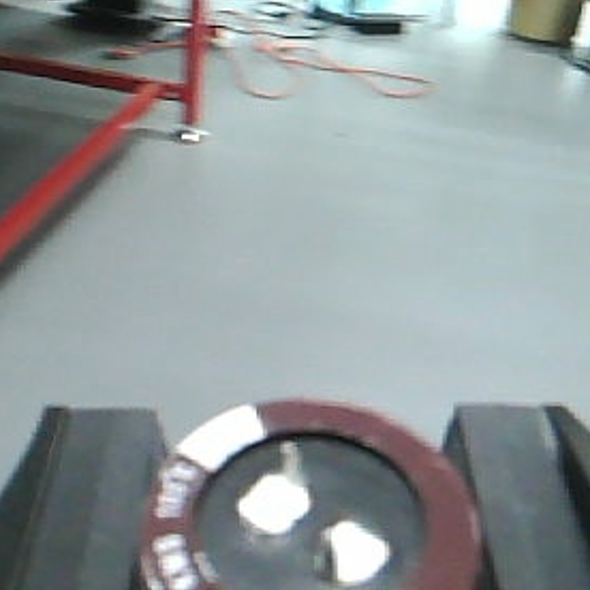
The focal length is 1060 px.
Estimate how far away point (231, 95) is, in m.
3.001
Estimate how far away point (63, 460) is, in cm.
10.6
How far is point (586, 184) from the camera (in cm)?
262.4
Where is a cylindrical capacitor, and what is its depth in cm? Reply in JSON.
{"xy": [311, 556], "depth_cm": 9.3}
